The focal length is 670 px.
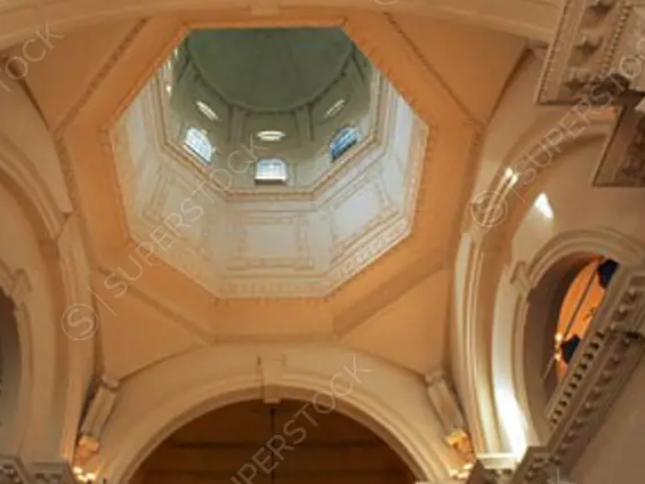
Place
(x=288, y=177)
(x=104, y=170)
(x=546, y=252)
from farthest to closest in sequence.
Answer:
1. (x=288, y=177)
2. (x=104, y=170)
3. (x=546, y=252)

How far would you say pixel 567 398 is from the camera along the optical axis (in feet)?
26.4

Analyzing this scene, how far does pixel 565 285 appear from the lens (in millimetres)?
9532

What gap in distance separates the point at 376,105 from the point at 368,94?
7.59ft

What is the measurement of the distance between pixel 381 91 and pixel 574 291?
6788 millimetres

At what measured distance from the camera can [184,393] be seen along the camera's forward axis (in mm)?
12840

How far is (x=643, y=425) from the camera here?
6917 mm

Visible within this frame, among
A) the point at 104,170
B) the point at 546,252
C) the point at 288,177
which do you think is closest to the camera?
the point at 546,252

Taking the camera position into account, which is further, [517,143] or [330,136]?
[330,136]

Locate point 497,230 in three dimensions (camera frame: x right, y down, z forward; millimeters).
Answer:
(2665, -188, 10541)

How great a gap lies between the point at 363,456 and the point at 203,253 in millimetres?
7736

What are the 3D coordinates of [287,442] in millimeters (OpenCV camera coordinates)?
(-963, 5311, 17766)

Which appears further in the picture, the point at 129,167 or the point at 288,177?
the point at 288,177

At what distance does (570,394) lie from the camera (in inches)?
314

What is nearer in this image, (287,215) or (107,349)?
(107,349)

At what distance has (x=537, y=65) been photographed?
29.8ft

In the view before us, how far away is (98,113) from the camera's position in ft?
34.0

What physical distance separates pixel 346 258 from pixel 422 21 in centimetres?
546

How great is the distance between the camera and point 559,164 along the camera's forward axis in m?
8.80

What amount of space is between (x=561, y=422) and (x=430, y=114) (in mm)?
5060

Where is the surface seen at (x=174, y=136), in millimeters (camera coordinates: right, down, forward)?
(-3424, -2432, 15112)

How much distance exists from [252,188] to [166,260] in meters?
3.81

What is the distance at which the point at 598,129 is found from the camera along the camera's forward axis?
25.3 ft
